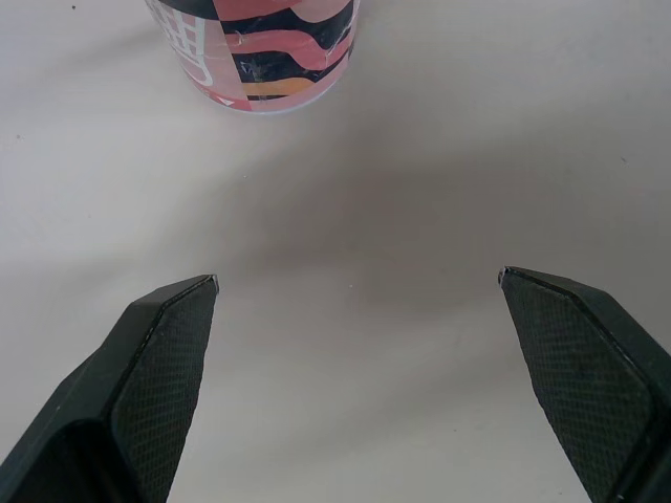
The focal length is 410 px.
What distance is point x=265, y=31 from the camera at? Give it in millimeters. Digits only.
110

Depth estimate for point x=418, y=339, please. Give it in millimeters. Digits only.
132

does point x=592, y=292 sit closer to the lens than the tube at pixel x=251, y=52 does
Yes

If you measured from the camera, would point x=584, y=380 or point x=283, y=92 be closer?
point x=584, y=380

